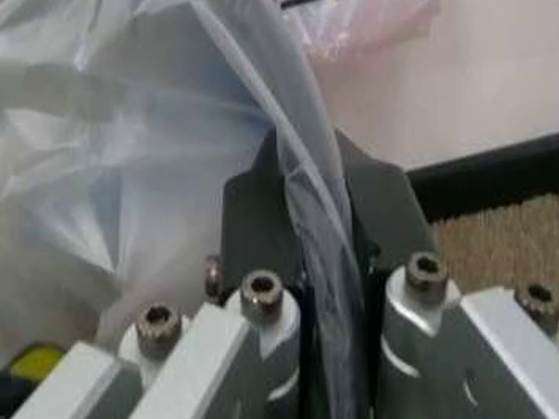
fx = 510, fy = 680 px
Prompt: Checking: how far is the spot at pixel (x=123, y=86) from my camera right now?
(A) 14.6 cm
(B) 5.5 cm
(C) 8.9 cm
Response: (A) 14.6 cm

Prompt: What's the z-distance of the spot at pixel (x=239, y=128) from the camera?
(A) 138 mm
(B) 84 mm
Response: (A) 138 mm

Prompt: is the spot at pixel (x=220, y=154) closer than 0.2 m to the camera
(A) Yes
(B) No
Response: (A) Yes

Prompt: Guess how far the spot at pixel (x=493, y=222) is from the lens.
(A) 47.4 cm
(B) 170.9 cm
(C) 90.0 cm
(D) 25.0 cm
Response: (A) 47.4 cm

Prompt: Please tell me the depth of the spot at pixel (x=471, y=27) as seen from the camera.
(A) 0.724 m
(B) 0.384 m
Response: (B) 0.384 m

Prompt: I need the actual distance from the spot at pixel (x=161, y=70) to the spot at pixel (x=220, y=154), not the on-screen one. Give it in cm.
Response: 2.4 cm

